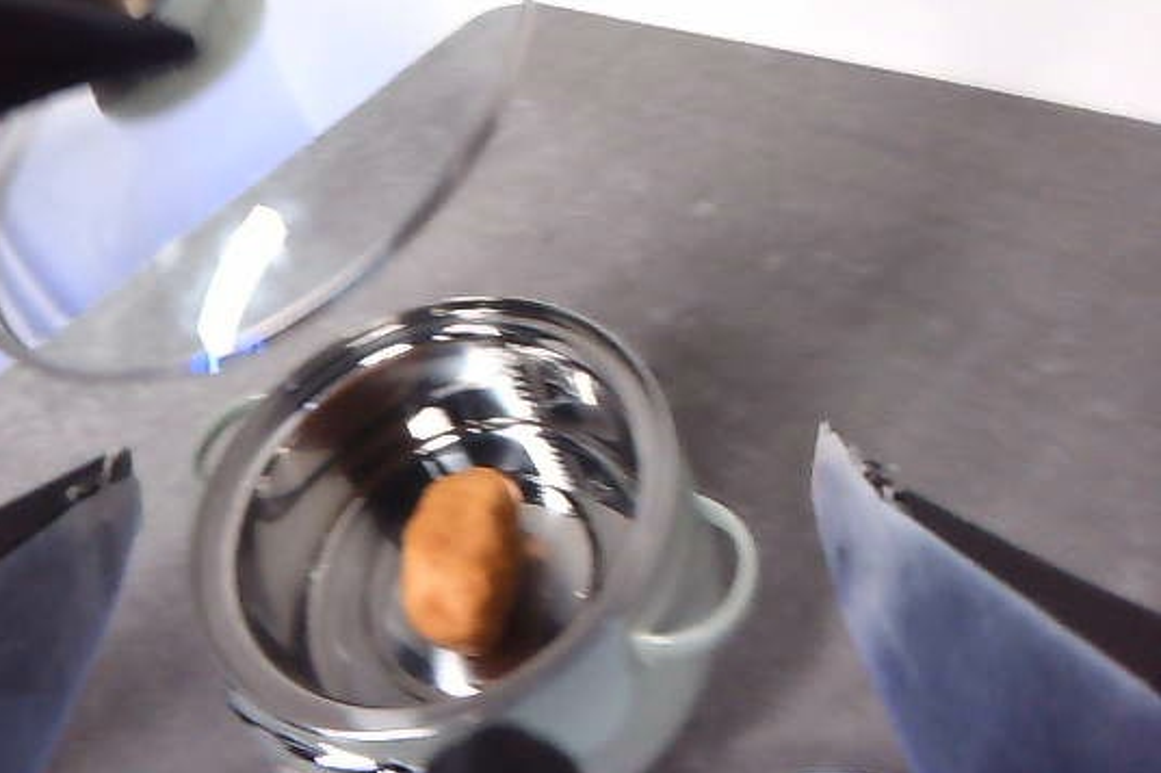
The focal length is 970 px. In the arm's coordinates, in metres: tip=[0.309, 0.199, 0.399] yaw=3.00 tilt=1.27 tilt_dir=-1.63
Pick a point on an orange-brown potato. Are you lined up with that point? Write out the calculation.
Orange-brown potato: pixel (462, 557)
Going straight down, the gripper lands: below the picture
Error right in the picture ≈ -0.074 m
Error up in the picture ≈ 0.187 m
Picture right, in the arm's axes = (cos(yaw), sin(yaw)) = (cos(3.00), sin(3.00)) = (-0.990, 0.141)
Picture up, in the arm's axes = (-sin(yaw), cos(yaw)) = (-0.141, -0.990)
Move = error right * picture right + error up * picture up = -0.074 * (-0.990, 0.141) + 0.187 * (-0.141, -0.990) = (0.047, -0.196) m
Goal = tip + move = (0.309, 0.199) + (0.047, -0.196) = (0.356, 0.003) m
Distance to move = sqrt(0.047^2 + (-0.196)^2) = 0.202 m
Lined up (within 0.02 m)? 0.202 >= 0.02, so no
